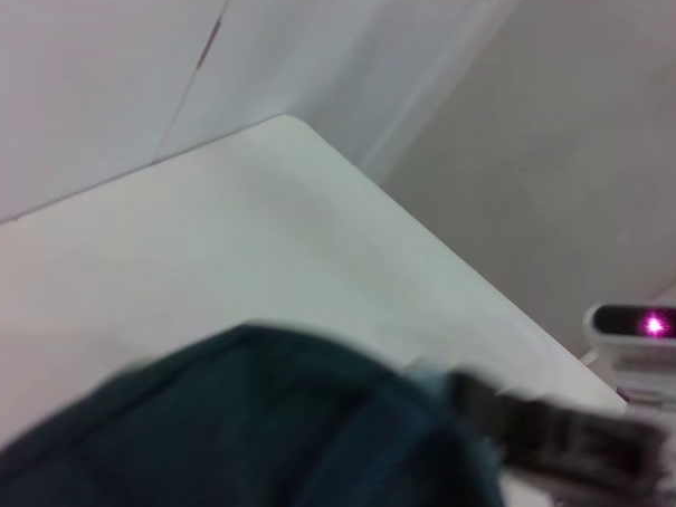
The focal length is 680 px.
Q1. Answer this for the image: the surface at (545, 125) closer to the camera than the surface at (151, 276)? (Y/N)
A1. N.

Q2. How far do you reckon the surface at (55, 145) is from the surface at (139, 130)? Give it in centimeters. Digits only.
A2. 8.7

Q3. How far back from the lens is the surface at (139, 130)? Give it in centimeters. Digits only.
A3. 53.3

